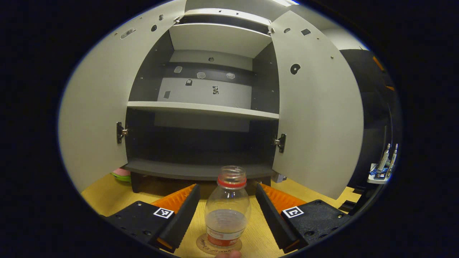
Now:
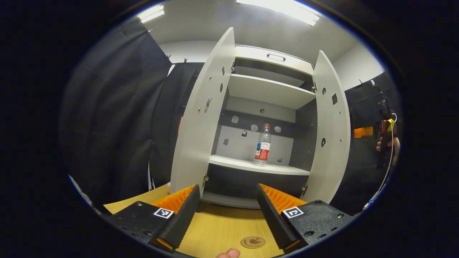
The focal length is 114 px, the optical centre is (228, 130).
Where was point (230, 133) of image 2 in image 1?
[172, 84]
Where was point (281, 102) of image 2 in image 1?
[233, 49]
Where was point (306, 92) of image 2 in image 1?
[261, 34]
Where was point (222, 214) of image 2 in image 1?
[170, 191]
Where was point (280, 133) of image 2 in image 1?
[234, 80]
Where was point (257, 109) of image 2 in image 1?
[205, 58]
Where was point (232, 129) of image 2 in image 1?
[175, 79]
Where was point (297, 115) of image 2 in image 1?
[254, 63]
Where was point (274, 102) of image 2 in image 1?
[225, 50]
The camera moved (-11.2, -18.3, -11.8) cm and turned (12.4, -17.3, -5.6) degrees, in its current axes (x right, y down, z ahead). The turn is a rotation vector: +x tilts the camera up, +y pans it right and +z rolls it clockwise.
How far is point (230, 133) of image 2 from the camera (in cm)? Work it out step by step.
In image 1: (172, 84)
Lens distortion: too large to triangulate
Estimated depth ≈ 73.0 cm
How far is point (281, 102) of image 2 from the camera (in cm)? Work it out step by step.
In image 1: (233, 49)
Lens distortion: too large to triangulate
Estimated depth ≈ 67.3 cm
